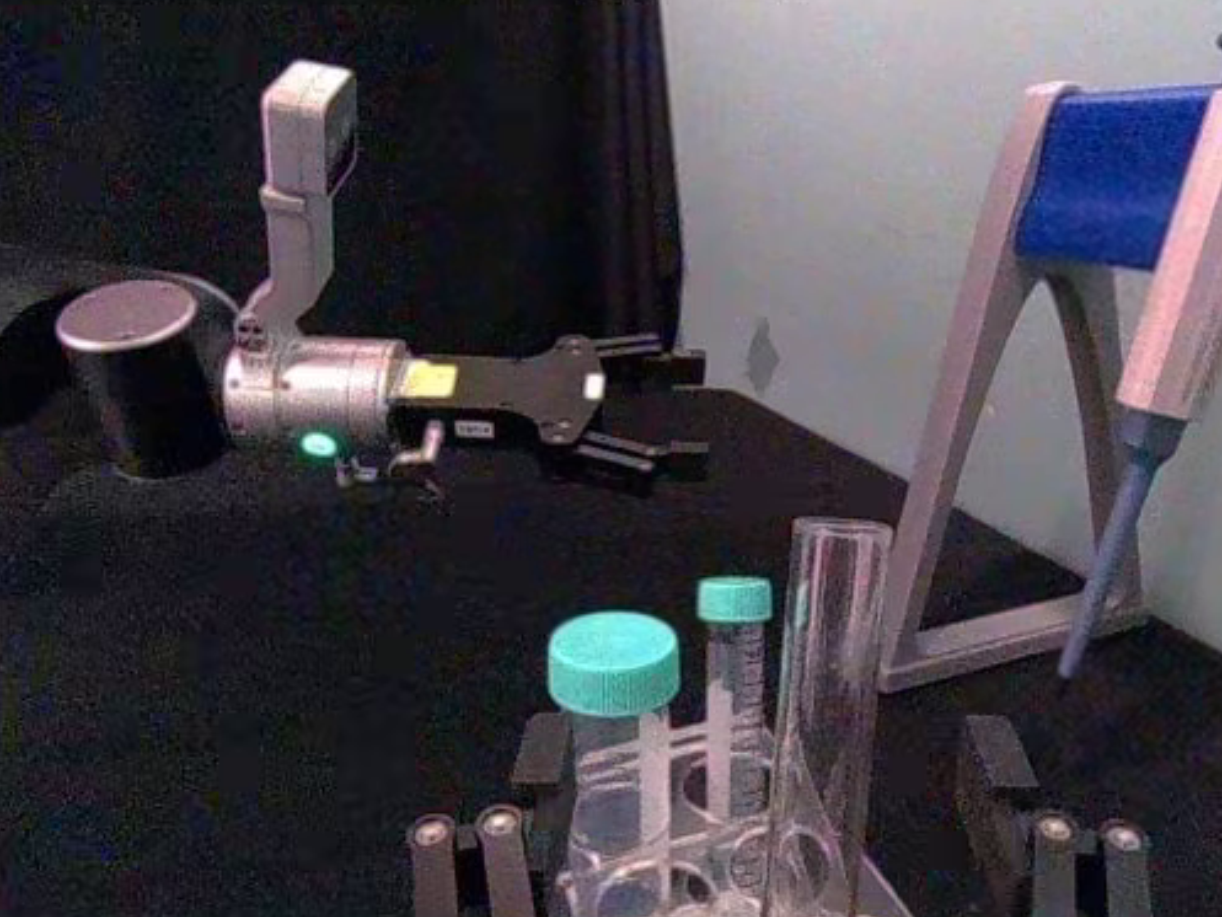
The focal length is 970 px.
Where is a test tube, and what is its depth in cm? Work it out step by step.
Pixel: (733, 603)
Edges: (735, 578), (735, 819)
Apparent size = 819 - 578 = 241 px
Physical size ~ 7.1 cm
Distance = focal length * physical size / apparent size = 970 * 7.1 / 241 = 28.6 cm
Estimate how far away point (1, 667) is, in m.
0.489
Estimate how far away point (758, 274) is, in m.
0.922
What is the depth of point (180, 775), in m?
0.403
